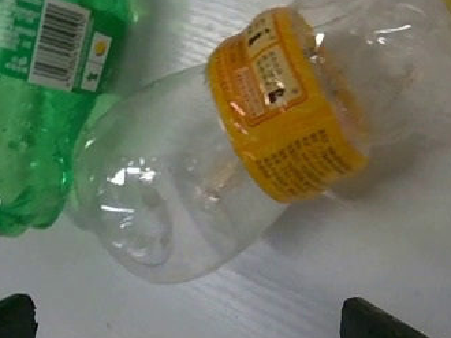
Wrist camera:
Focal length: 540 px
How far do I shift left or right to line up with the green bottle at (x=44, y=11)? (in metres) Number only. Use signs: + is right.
-0.053
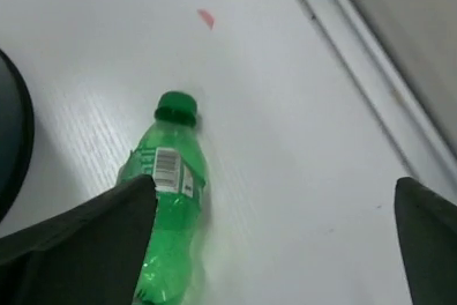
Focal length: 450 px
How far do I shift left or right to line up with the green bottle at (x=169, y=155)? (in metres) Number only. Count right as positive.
-0.076
